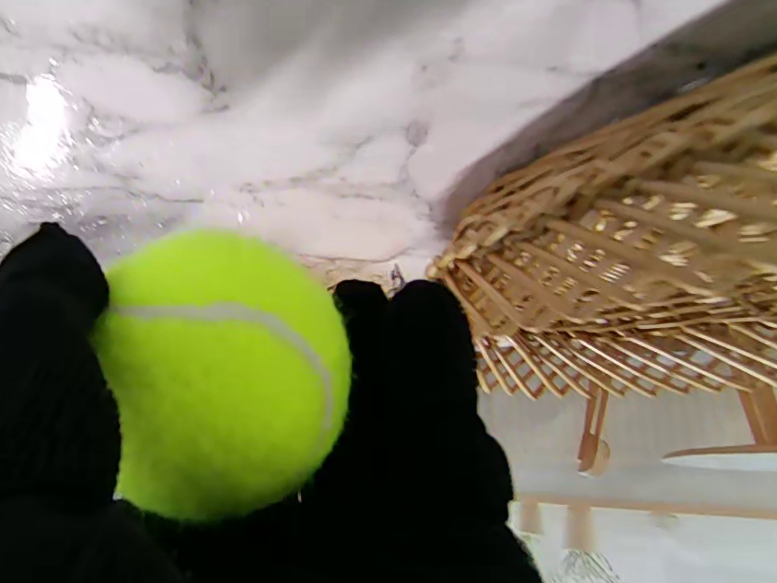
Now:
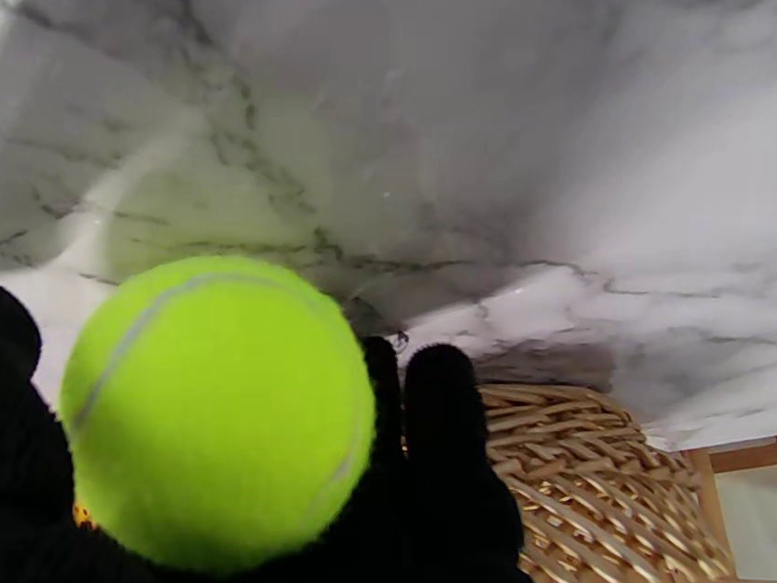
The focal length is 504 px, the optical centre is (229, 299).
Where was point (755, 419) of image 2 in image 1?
out of view
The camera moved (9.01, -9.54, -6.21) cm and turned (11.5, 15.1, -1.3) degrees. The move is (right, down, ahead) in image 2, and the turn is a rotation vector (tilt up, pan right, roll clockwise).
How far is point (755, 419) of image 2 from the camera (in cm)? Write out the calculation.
Same point in image 1: out of view, so can't triangulate
Depth ≈ 27.6 cm
